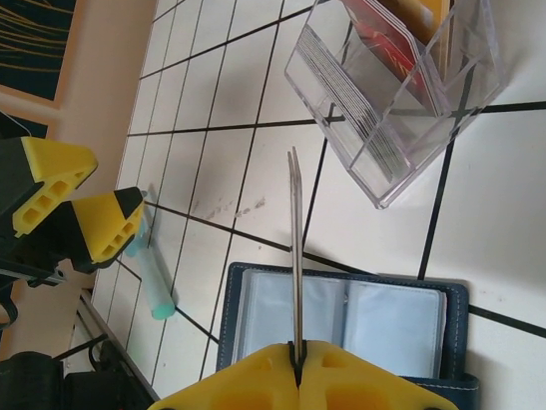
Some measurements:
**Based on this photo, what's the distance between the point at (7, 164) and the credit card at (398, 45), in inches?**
8.9 in.

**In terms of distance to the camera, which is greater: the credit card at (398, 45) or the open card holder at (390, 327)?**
The open card holder.

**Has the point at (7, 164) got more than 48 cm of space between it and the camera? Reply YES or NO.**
NO.

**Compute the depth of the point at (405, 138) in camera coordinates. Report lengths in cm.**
19.6 cm.

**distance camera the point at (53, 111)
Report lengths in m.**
0.695 m.

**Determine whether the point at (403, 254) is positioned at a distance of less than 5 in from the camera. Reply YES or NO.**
NO.

